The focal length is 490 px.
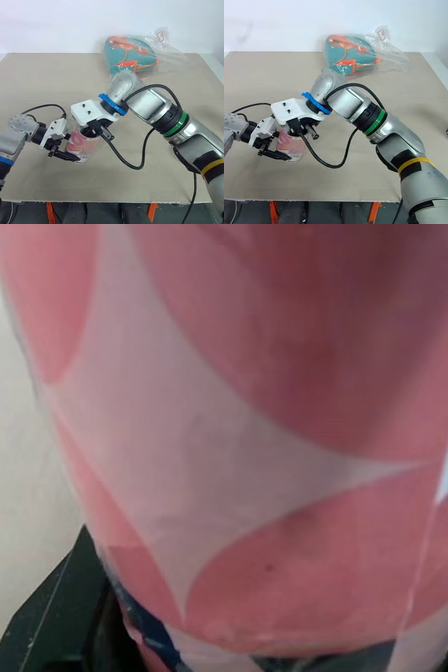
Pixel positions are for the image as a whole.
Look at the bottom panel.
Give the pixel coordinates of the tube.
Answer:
(280, 413)

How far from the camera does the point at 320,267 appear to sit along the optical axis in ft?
0.140

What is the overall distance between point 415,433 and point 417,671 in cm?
3.3

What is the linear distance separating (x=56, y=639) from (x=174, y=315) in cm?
4.3

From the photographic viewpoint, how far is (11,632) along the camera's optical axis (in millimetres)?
64

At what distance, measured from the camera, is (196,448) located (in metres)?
0.053

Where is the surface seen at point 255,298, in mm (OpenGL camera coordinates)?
(3, 14, -45)

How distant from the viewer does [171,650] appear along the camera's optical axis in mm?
60

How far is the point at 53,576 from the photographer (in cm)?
7.0

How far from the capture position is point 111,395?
54 millimetres

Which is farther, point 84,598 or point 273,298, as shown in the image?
point 84,598

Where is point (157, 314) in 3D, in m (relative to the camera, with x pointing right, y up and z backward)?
(-0.006, 0.013, -0.048)

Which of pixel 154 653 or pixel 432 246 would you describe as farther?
pixel 154 653

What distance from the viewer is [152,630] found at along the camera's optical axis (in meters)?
0.061

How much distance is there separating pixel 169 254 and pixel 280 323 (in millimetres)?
12

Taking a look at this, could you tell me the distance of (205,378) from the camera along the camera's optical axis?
49 millimetres
